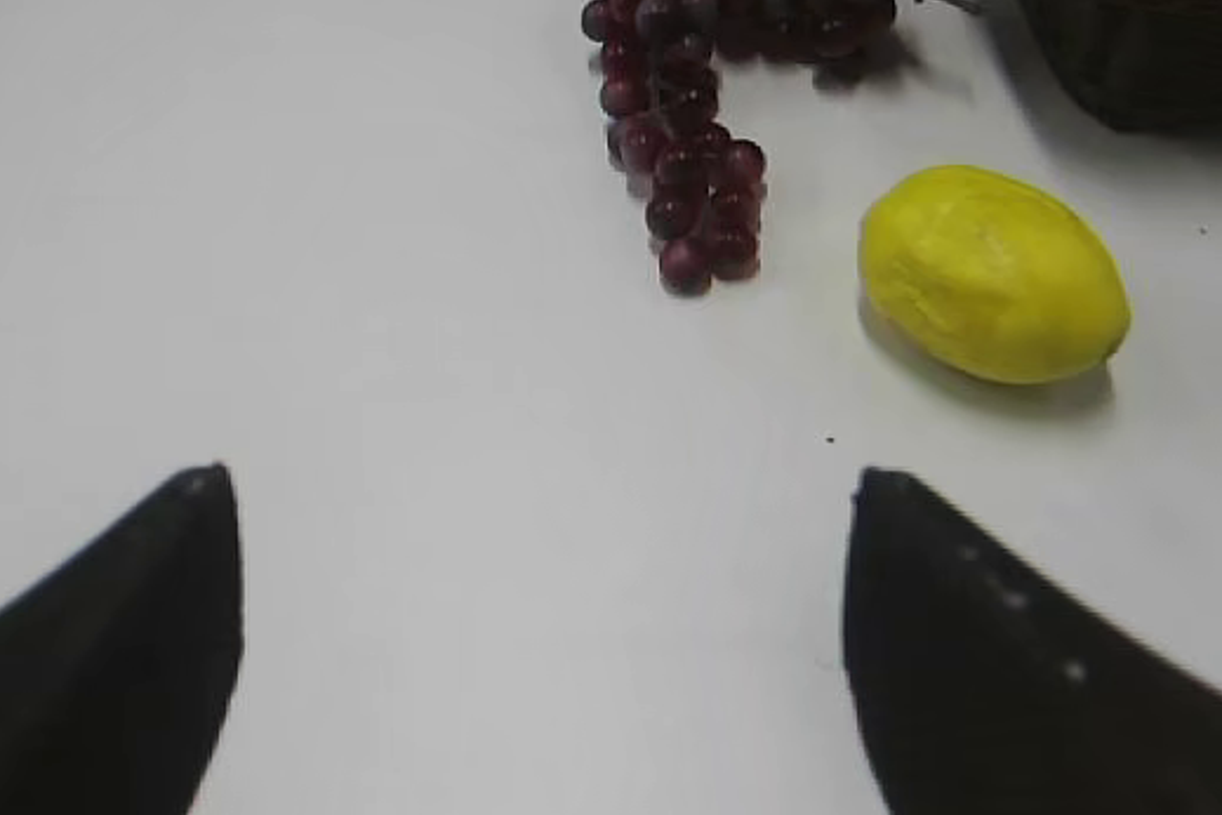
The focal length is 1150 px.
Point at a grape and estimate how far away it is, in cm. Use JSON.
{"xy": [738, 5], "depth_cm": 47.2}
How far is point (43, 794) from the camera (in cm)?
7.7
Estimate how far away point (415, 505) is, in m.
0.367
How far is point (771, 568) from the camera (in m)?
0.351
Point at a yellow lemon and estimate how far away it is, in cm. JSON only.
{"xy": [990, 276], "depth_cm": 35.2}
